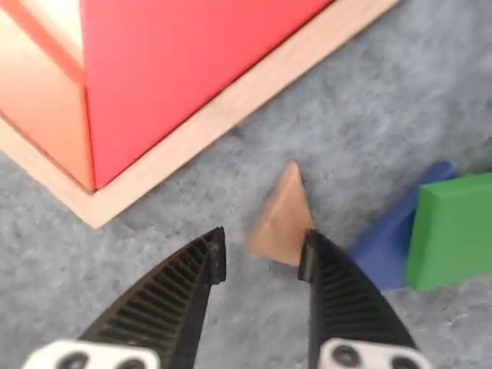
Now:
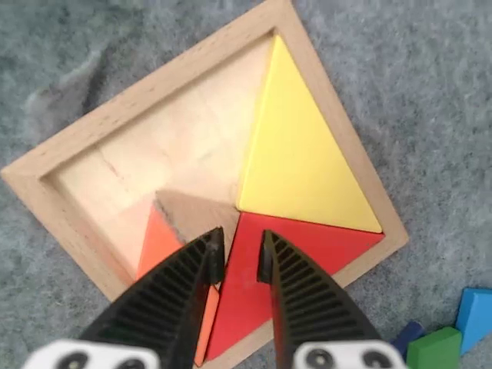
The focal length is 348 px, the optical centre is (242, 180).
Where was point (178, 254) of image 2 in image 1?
on the gripper
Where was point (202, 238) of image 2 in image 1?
on the gripper
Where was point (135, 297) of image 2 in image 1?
on the gripper
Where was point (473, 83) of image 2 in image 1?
out of view
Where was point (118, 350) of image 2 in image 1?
on the gripper
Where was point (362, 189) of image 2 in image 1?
out of view
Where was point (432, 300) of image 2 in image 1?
[484, 126]
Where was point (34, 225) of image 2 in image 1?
out of view
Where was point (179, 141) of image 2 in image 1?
out of view
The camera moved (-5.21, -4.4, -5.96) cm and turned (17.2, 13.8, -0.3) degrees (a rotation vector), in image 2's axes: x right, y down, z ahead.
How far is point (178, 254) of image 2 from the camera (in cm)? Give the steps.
Match in image 1: it moves with the camera, so can't triangulate
Estimated depth ≈ 10.8 cm
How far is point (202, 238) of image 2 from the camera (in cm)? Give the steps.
Match in image 1: it moves with the camera, so can't triangulate
Estimated depth ≈ 11.7 cm
